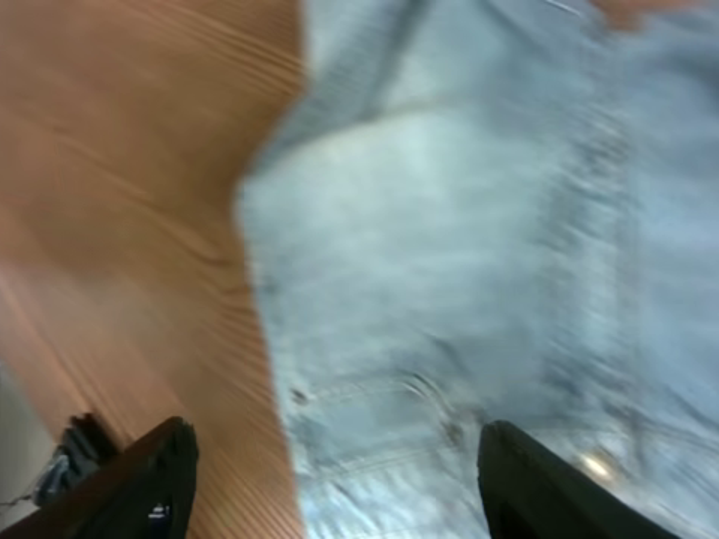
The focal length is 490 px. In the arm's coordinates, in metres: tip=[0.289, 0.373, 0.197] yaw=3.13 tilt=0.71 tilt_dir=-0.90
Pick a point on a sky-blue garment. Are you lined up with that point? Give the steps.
Sky-blue garment: at (528, 208)
Where the gripper would land if lowered vertically: (508, 362)
Error right in the image ≈ 0.012 m
Error up in the image ≈ 0.087 m
Image right, in the arm's axes = (cos(yaw), sin(yaw)) = (cos(3.13), sin(3.13)) = (-1.000, 0.012)
Image up, in the arm's axes = (-sin(yaw), cos(yaw)) = (-0.012, -1.000)
Move = error right × image right + error up × image up = 0.012 × (-1.000, 0.012) + 0.087 × (-0.012, -1.000) = (-0.013, -0.087) m
New position = tip + move = (0.289, 0.373) + (-0.013, -0.087) = (0.276, 0.286) m
Length of the move = √((-0.013)² + (-0.087)²) = 0.088 m
Lined up (within 0.02 m)? 0.088 ≥ 0.02, so no
